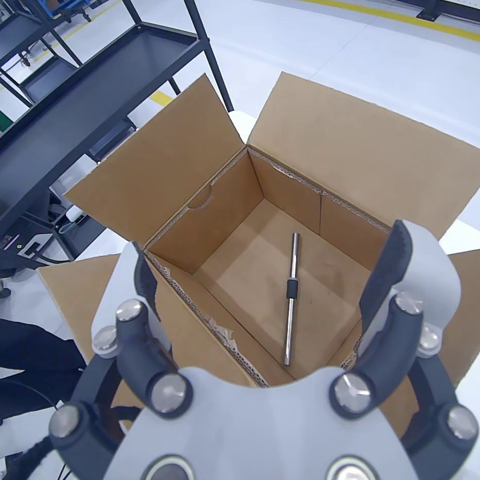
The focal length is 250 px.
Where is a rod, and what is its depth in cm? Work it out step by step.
Position in the image: (292, 284)
Edge pixels: (288, 365), (295, 232)
Span in the image = sqrt((295 - 288)^2 + (365 - 232)^2) = 133 px
True span: about 21.3 cm
Distance from the camera = focal length * true span / span in the image = 250 * 21.3 / 133 = 40.0 cm
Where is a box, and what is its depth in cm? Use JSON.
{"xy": [329, 165], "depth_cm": 32.0}
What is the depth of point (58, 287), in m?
0.256
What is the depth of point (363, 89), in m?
1.498
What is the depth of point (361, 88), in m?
1.505
